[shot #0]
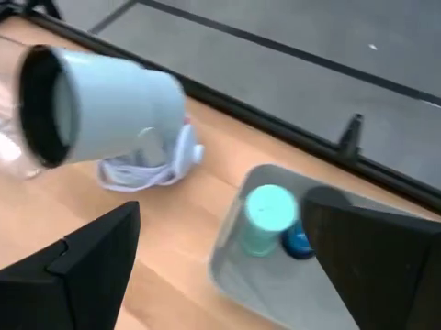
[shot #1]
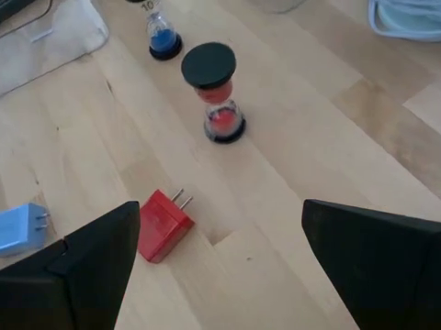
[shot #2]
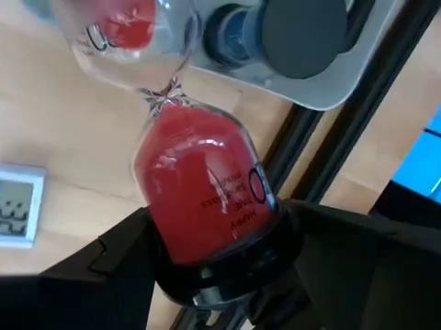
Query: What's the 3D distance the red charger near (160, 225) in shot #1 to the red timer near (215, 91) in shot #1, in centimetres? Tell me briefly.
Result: Looks like 13.1 cm.
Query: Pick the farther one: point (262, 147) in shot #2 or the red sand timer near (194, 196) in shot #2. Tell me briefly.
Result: point (262, 147) in shot #2
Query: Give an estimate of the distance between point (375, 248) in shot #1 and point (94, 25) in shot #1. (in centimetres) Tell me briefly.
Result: Roughly 49.5 cm in a straight line.
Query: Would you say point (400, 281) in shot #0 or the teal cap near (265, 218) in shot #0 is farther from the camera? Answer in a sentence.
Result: I think the teal cap near (265, 218) in shot #0.
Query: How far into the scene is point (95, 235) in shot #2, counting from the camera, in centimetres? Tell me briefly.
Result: Close to 25.4 cm.
